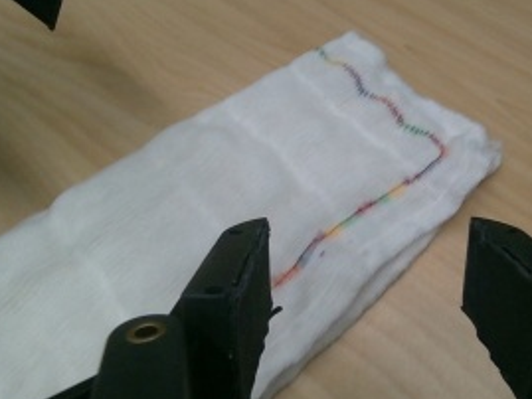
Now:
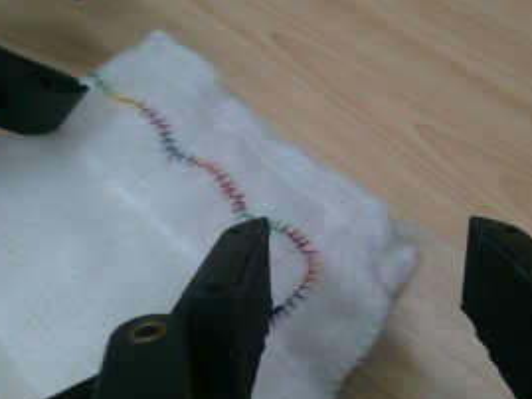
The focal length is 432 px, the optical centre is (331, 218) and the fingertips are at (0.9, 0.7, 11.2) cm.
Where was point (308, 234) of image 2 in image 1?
[439, 137]
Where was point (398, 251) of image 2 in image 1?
[490, 153]
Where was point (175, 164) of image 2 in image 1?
[362, 97]
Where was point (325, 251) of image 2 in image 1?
[450, 144]
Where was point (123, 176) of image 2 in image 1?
[334, 99]
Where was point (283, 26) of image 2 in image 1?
[412, 42]
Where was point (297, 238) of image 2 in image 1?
[434, 138]
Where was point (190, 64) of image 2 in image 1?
[370, 49]
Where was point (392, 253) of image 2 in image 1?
[487, 153]
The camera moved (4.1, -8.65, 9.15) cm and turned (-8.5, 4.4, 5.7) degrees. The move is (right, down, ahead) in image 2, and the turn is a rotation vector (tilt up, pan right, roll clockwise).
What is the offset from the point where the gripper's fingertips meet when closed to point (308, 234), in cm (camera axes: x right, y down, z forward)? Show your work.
Match in image 1: (439, 137)
Lens distortion: small
With the camera's turn undone = (439, 137) rotated by (8.5, -4.4, -5.7) degrees = (396, 61)
Disparity in y = 61 − 234 = -173 px
Pixels from centre = 61 − 218 = -157 px
Depth = (focal length × move down − pixels from centre × move ahead) / disparity = (432 × (-8.65) − (-157) × 9.15) / (-173) = (-3736.8 − (-1436.55)) / (-173) = -2300.25 / (-173) = 13.3 cm
Right of the camera = (x − centre x) × depth / focal length = (308 − 331) × 13.3 / 432 = -0.7 cm
Down from the camera = (y − centre y) × depth / focal length = (234 − 218) × 13.3 / 432 = 0.5 cm
From the fingertips = (right, down, depth) − fingertips = (-0.7, 0.5, 13.3) − (0.9, 0.7, 11.2) = (-1.6, -0.2, 2.1) cm
Would the fingertips close on that exact spot? no
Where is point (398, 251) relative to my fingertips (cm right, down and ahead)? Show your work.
Match in image 1: (490, 153)
Lens distortion: small
With the camera's turn undone = (490, 153) rotated by (8.5, -4.4, -5.7) degrees = (448, 74)
Disparity in y = 74 − 251 = -177 px
Pixels from centre = 74 − 218 = -144 px
Depth = (focal length × move down − pixels from centre × move ahead) / disparity = (432 × (-8.65) − (-144) × 9.15) / (-177) = (-3736.8 − (-1317.6)) / (-177) = -2419.2 / (-177) = 13.7 cm
Right of the camera = (x − centre x) × depth / focal length = (398 − 331) × 13.7 / 432 = 2.1 cm
Down from the camera = (y − centre y) × depth / focal length = (251 − 218) × 13.7 / 432 = 1.0 cm
From the fingertips = (right, down, depth) − fingertips = (2.1, 1.0, 13.7) − (0.9, 0.7, 11.2) = (1.2, 0.3, 2.5) cm
Would the fingertips close on that exact spot? no
